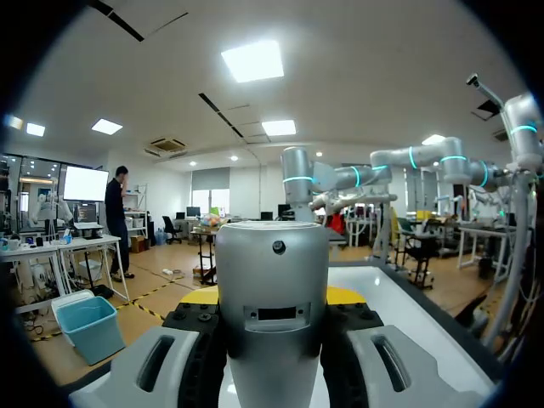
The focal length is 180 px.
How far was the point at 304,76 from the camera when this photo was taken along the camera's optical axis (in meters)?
1.75

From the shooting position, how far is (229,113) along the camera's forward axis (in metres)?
2.61

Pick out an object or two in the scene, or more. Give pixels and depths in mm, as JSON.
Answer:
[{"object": "grey inspection probe", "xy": [273, 263], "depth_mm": 66}]

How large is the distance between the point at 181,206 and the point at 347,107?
213.73 inches

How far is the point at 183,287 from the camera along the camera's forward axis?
1998 millimetres

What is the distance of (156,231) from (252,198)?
3.03 meters

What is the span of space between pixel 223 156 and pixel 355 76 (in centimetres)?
381.7

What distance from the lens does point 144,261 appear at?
2.73 meters

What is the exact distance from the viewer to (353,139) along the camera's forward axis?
11.815ft

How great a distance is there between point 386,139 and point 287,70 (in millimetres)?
2950

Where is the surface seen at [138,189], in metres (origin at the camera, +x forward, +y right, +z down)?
(3.797, -3.730, -0.573)

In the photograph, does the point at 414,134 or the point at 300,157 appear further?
the point at 414,134

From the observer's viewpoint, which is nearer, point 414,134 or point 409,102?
point 409,102

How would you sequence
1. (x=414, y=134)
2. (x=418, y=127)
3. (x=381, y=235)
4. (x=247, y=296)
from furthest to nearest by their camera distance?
1. (x=414, y=134)
2. (x=418, y=127)
3. (x=381, y=235)
4. (x=247, y=296)

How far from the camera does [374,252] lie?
6.717 feet

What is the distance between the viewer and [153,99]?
1.74 meters

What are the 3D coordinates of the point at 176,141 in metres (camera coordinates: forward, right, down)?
(3.389, -2.242, -1.547)

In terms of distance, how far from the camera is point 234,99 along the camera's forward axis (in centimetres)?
221.8
